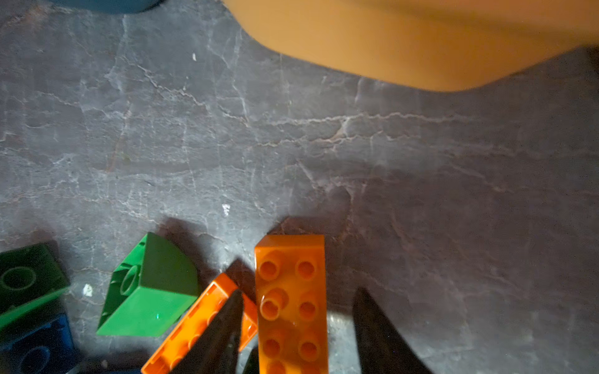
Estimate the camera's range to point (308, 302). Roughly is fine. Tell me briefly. 91 millimetres from the camera.
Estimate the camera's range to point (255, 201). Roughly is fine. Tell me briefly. 114 millimetres from the camera.
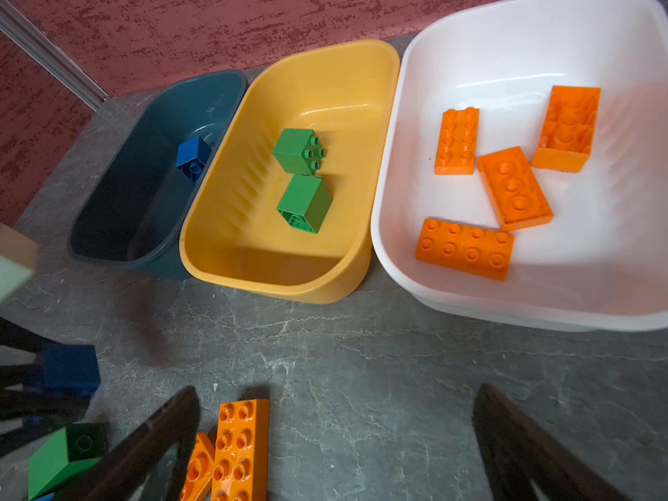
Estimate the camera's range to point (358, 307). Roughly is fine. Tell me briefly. 231 millimetres from the camera.
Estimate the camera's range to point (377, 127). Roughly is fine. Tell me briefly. 300 millimetres from the camera.
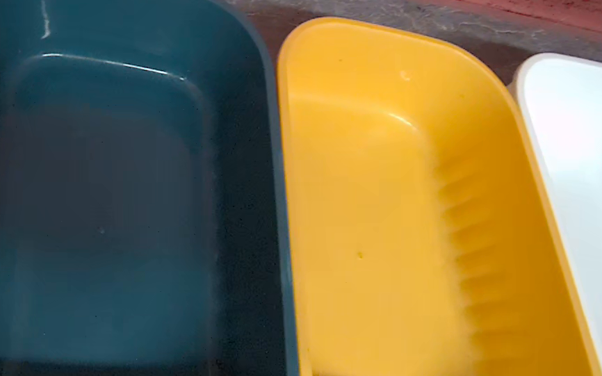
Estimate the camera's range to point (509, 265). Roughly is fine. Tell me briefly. 333 millimetres from the camera.
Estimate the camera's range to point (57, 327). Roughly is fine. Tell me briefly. 220 millimetres from the camera.
